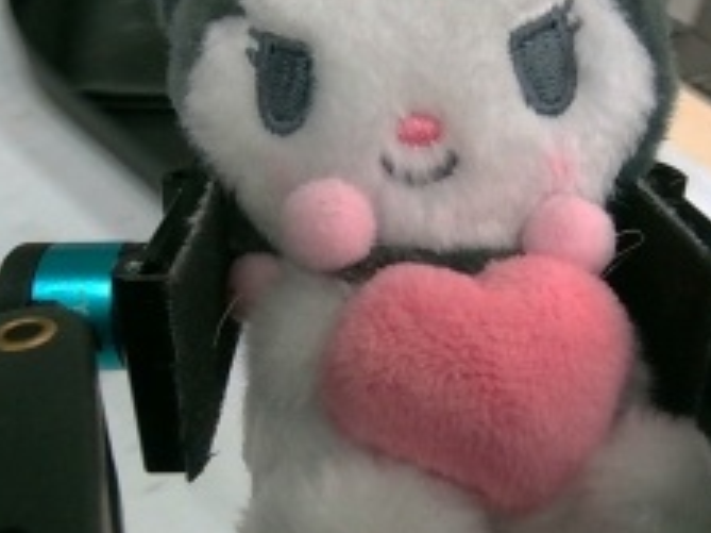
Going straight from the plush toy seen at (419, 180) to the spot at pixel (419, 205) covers 3 millimeters.
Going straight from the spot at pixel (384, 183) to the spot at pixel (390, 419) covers 28 millimeters.
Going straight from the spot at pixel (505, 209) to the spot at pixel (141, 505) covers 184 millimeters.
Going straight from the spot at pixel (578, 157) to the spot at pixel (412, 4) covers 28 millimeters.
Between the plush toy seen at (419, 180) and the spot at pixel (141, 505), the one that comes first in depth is the plush toy seen at (419, 180).
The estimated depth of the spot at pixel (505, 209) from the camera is 86 millimeters.
